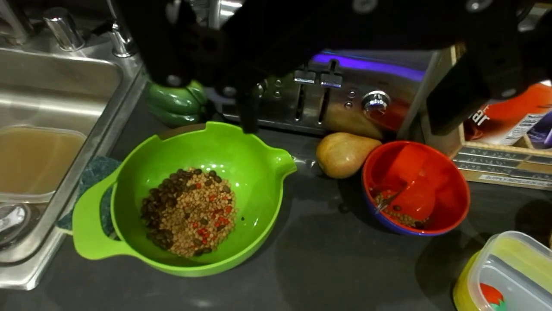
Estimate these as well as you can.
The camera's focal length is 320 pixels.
Input: What's the camera depth reading for the red bowl @ (451, 203)? No need to be exact.
Output: 377 mm
Input: Do you think the spot at pixel (540, 225) or the spot at pixel (202, 233) is closer to the camera?
Output: the spot at pixel (202, 233)
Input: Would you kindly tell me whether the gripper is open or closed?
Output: It appears to be open
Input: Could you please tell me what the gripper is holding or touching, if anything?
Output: The gripper does not appear to be holding anything.
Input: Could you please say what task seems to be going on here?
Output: Transferring small dry pieces between bowls
